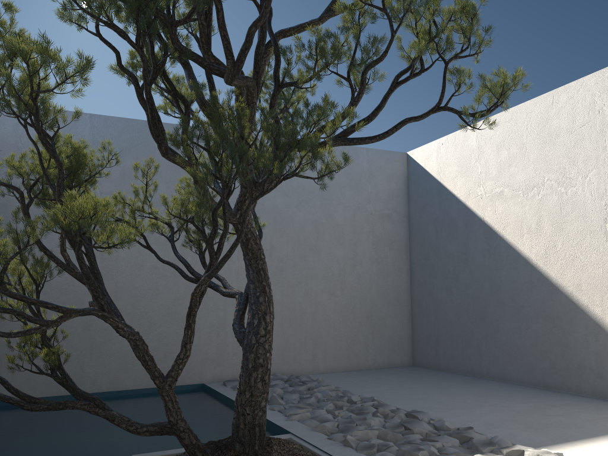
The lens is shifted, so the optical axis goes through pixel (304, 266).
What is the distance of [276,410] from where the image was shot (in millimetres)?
4130

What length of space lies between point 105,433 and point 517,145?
14.8ft

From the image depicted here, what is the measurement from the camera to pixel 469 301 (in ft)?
19.0

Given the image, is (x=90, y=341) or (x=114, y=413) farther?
(x=90, y=341)

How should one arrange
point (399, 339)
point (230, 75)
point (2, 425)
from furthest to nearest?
point (399, 339)
point (2, 425)
point (230, 75)

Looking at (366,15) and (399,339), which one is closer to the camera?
(366,15)

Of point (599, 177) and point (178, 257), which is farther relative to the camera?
point (599, 177)

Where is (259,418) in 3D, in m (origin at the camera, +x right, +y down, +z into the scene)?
(-0.22, 0.77, 2.64)

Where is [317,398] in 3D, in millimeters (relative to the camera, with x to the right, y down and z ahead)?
(122, 1158, 4585)

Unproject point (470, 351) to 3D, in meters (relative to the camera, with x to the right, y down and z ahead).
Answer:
(1.83, 0.93, 5.76)

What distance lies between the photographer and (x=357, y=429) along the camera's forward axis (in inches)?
133

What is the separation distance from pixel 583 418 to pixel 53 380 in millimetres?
4505

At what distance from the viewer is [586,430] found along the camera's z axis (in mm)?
3376

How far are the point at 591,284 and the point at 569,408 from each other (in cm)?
112

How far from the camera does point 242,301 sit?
2861 millimetres

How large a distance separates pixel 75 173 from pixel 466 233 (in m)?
4.27

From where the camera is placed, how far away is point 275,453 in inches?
105

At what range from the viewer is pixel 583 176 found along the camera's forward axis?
14.9 ft

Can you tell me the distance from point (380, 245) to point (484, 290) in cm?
148

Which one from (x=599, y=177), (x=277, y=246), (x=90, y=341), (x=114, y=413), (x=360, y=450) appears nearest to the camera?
(x=114, y=413)

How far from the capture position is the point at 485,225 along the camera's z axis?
5579mm

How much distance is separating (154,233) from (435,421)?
11.0ft

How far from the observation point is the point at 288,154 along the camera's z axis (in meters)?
2.02
